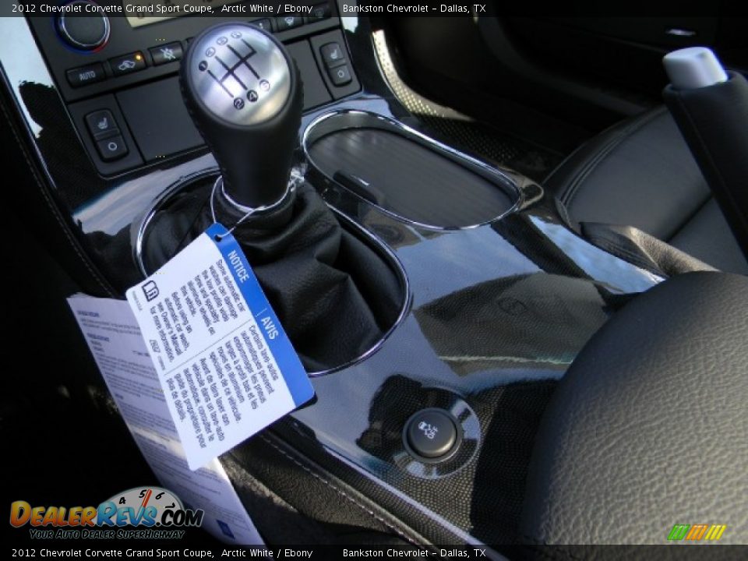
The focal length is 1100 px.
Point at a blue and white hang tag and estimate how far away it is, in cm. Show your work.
Position in the image: (216, 347)
Edges: (190, 245), (241, 441)
Size in the image = sqrt((241 - 190)^2 + (441 - 245)^2) = 203 px
True size ≈ 9.7 cm
Distance from the camera = focal length * true size / size in the image = 1100 * 9.7 / 203 = 52.6 cm
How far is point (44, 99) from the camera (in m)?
0.622
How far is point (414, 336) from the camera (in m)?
0.560
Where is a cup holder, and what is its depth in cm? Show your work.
Position in the image: (407, 172)
Edges: (305, 133), (510, 209)
Size in the image = sqrt((510 - 305)^2 + (209 - 133)^2) = 219 px
True size ≈ 13.8 cm
Distance from the camera = focal length * true size / size in the image = 1100 * 13.8 / 219 = 69.3 cm
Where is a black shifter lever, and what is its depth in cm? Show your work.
Position in the image: (245, 107)
Edges: (225, 23), (266, 206)
Size in the image = sqrt((266 - 225)^2 + (206 - 23)^2) = 188 px
True size ≈ 8.5 cm
Distance from the camera = focal length * true size / size in the image = 1100 * 8.5 / 188 = 49.7 cm
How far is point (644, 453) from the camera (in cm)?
43.5
